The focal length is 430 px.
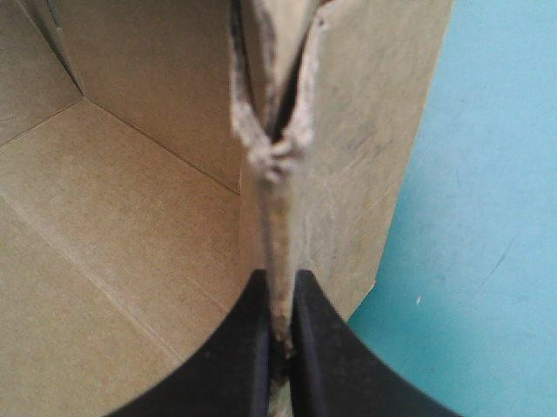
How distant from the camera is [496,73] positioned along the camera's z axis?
0.290 metres

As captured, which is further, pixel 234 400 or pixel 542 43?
pixel 542 43

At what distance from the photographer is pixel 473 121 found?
286 mm

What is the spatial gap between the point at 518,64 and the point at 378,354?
210mm

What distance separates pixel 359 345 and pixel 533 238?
0.737 feet

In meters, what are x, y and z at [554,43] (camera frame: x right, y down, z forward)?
(0.182, -0.095, 0.285)

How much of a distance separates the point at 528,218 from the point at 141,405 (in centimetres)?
26.5

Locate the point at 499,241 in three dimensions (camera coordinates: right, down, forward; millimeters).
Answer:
(134, 32, 263)

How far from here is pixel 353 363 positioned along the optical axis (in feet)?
0.247

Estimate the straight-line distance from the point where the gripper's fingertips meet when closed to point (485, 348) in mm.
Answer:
185

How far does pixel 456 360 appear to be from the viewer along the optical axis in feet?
0.829

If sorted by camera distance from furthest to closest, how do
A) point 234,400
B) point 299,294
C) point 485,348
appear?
point 485,348
point 299,294
point 234,400

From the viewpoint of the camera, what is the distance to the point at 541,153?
270 mm

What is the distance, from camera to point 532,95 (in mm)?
280

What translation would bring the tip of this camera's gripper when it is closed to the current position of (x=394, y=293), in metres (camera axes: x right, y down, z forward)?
(0.072, 0.034, 0.147)

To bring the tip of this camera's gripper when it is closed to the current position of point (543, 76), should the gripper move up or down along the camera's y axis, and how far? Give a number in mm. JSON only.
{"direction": "up", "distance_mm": 105}

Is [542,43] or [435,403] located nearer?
[435,403]

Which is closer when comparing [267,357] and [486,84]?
[267,357]

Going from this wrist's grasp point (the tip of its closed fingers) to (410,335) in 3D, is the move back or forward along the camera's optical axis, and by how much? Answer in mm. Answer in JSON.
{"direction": "forward", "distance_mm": 140}

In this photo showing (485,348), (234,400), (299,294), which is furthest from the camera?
(485,348)

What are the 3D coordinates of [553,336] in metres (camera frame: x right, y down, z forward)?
(0.156, 0.084, 0.245)

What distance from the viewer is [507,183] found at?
0.271 metres

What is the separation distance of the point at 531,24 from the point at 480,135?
0.086m

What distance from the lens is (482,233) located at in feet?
0.874

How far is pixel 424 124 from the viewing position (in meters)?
0.294
